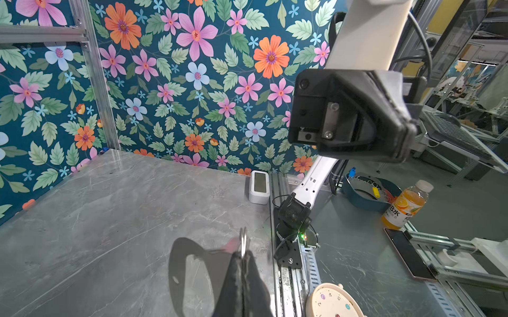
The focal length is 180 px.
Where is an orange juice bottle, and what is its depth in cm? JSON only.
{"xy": [408, 204], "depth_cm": 61.1}
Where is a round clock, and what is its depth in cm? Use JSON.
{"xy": [330, 302], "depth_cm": 42.0}
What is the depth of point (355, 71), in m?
0.135
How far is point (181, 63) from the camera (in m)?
0.635
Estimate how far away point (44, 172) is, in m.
0.555
